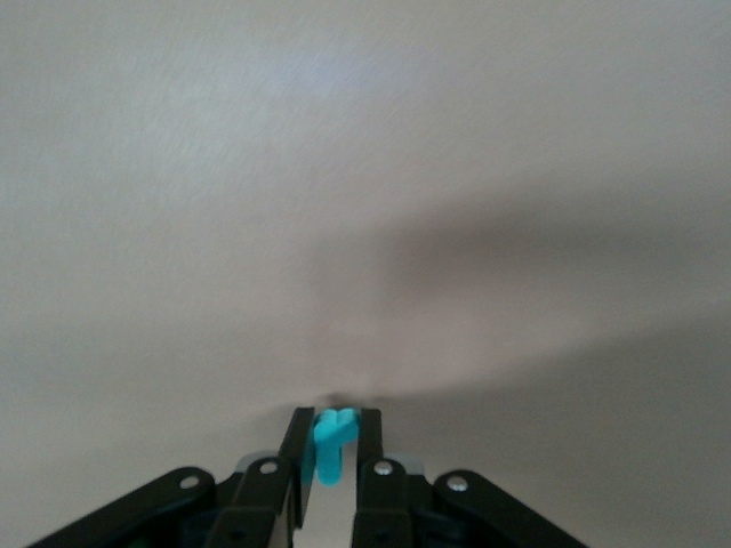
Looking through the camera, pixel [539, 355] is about 16.0 centimetres away.
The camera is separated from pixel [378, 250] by 15.8 centimetres.
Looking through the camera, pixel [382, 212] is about 15.5 centimetres away.
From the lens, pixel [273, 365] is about 17.3 centimetres away.
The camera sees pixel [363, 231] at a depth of 15.8 centimetres.
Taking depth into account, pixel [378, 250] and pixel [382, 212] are 1.3 centimetres apart.
